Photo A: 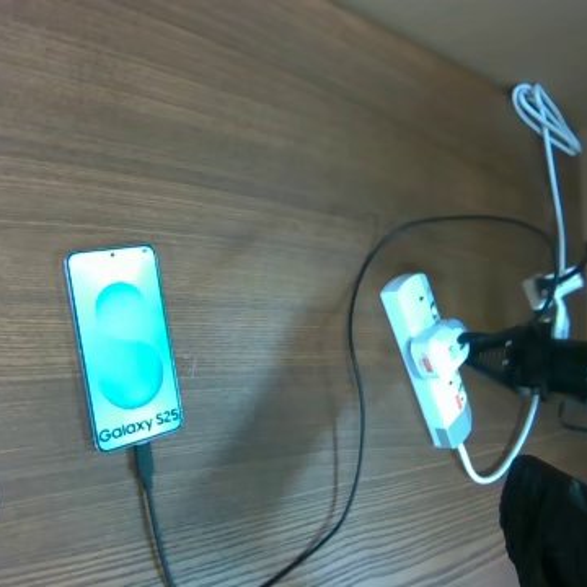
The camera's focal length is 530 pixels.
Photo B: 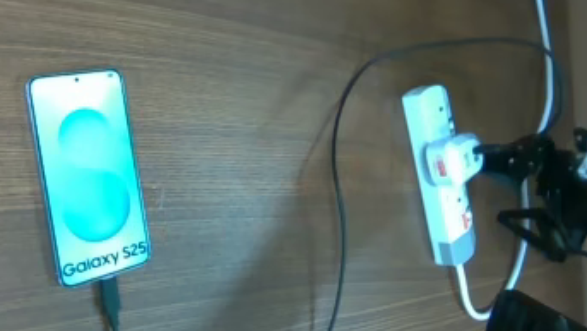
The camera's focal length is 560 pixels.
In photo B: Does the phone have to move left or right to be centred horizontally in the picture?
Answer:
right
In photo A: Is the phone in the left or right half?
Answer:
left
